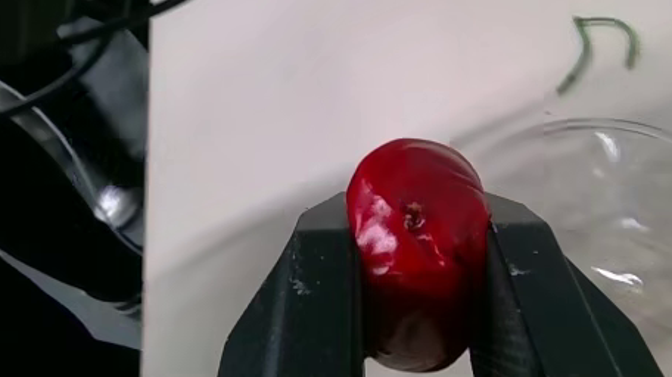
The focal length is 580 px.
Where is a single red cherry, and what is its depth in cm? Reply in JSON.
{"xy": [414, 246], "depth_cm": 7.2}
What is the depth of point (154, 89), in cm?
39.5
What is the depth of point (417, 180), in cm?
7.7
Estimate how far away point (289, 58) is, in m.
0.359
